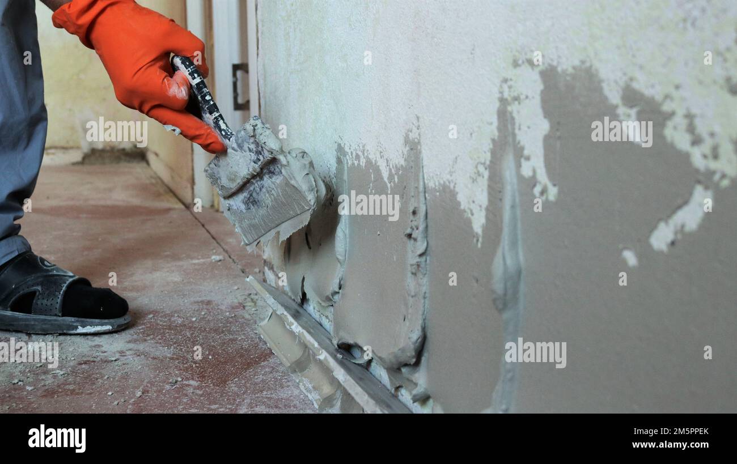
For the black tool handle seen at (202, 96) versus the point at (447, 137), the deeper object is the black tool handle seen at (202, 96).
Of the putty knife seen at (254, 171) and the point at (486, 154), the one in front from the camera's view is the point at (486, 154).
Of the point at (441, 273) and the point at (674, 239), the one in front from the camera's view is the point at (674, 239).
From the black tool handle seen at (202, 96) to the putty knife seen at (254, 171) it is 10cm.
